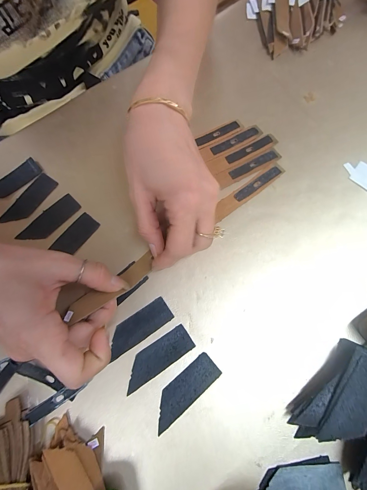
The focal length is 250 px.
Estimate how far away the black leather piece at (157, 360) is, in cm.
20.8
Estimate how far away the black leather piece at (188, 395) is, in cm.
20.0
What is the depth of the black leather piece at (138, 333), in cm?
21.6
